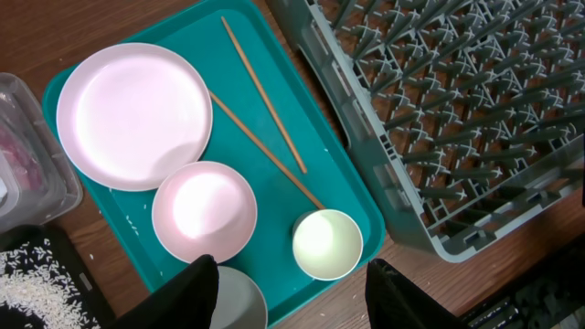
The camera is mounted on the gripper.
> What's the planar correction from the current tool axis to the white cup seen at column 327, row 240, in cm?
Right by 4 cm, then down by 16 cm
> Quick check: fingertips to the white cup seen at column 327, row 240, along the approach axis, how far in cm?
21 cm
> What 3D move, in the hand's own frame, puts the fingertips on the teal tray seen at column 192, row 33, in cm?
Left by 14 cm, then up by 6 cm, then forward by 37 cm
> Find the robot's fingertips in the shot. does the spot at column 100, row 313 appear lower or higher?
Lower
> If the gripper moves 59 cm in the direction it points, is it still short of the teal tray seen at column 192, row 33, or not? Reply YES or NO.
NO
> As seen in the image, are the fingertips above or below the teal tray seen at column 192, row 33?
Below
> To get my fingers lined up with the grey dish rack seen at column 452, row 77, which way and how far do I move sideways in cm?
Right by 23 cm
